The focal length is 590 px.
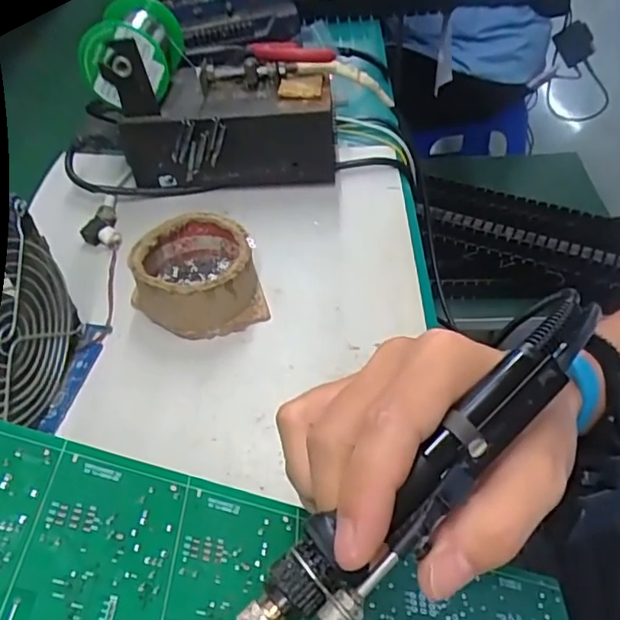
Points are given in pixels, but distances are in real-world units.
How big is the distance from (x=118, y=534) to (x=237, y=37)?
0.495 m

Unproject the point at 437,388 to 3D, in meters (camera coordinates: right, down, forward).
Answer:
(0.045, 0.028, 0.207)

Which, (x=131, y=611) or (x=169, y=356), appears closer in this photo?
(x=131, y=611)

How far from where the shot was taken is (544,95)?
1.300m

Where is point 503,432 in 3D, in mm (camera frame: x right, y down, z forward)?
(67, 42, 203)

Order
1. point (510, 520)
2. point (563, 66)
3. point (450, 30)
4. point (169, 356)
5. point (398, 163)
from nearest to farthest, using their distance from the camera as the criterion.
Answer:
point (510, 520) < point (169, 356) < point (398, 163) < point (450, 30) < point (563, 66)

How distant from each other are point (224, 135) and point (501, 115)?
94.0cm

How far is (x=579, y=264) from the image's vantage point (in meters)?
0.750

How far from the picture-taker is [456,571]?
18.8 cm

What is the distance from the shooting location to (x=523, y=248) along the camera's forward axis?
0.781m

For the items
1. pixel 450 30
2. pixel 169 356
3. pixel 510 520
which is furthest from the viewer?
pixel 450 30

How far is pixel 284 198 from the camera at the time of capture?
1.696 ft

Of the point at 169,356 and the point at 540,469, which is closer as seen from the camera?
the point at 540,469

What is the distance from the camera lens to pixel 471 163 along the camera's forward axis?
1017mm

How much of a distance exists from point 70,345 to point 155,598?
0.234 metres

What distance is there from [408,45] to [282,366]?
0.918 metres

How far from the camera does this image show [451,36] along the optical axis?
3.511ft

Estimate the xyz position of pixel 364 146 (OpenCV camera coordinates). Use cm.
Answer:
(5.2, -15.5, 55.9)

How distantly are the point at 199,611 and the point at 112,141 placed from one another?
1.312 ft

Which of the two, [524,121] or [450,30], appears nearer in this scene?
[450,30]

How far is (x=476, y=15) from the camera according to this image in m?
1.043

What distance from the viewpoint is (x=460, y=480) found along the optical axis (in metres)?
0.196

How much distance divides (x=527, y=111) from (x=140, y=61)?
42.80 inches
